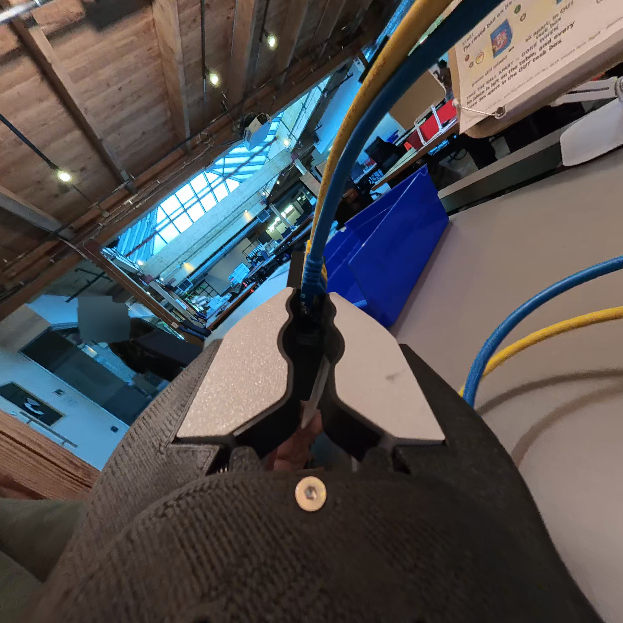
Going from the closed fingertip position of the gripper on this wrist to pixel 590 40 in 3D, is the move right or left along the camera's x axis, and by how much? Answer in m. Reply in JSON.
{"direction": "right", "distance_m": 0.254}

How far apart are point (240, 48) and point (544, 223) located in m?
5.305

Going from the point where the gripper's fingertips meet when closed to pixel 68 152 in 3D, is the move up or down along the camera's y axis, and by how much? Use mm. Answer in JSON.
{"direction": "up", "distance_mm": 2003}

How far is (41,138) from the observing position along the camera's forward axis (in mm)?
2925

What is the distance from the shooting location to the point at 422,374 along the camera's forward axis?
0.081 m

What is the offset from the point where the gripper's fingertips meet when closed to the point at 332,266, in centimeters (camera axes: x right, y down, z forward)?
(4.3, -8.6, 39.8)

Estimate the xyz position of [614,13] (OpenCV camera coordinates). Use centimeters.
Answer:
(25.8, -25.4, 22.3)

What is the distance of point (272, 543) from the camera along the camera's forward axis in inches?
1.73

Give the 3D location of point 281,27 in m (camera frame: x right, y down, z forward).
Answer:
(-0.500, -4.739, 4.355)

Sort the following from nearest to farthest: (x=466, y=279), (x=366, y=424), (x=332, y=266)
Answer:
(x=366, y=424)
(x=466, y=279)
(x=332, y=266)

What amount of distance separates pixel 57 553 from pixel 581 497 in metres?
0.446

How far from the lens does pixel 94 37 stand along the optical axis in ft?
8.315

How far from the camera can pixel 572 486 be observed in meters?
0.122

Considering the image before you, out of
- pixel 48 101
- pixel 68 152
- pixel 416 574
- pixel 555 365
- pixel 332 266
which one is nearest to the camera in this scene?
pixel 416 574

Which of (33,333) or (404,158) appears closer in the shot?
(404,158)

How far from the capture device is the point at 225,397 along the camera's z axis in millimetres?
73

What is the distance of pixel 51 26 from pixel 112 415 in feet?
16.432

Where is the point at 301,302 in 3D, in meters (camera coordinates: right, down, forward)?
(-0.005, -0.005, 0.130)

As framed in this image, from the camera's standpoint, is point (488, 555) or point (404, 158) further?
point (404, 158)

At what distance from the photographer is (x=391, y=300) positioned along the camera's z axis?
0.333m

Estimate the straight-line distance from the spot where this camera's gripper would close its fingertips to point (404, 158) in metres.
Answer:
2.460

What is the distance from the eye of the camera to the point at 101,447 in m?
3.788

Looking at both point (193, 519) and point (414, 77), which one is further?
point (414, 77)

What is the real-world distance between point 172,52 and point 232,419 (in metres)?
4.477

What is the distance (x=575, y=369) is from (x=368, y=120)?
0.185 meters

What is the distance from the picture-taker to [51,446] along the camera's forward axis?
0.649 metres

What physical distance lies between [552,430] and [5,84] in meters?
4.121
